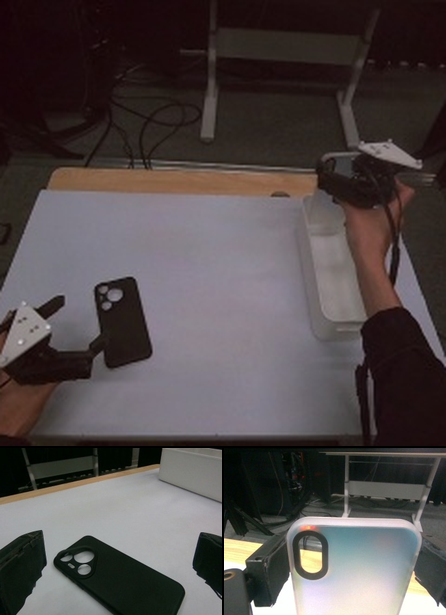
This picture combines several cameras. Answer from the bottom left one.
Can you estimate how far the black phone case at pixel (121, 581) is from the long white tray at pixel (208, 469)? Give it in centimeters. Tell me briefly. ~35.3 centimeters
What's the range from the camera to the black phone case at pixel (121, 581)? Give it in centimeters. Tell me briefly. I'd say 18.3 centimeters.
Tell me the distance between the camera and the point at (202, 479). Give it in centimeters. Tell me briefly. Looks like 38.4 centimeters.
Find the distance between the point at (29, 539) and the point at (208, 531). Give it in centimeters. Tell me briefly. Straight line: 30.7 centimeters.
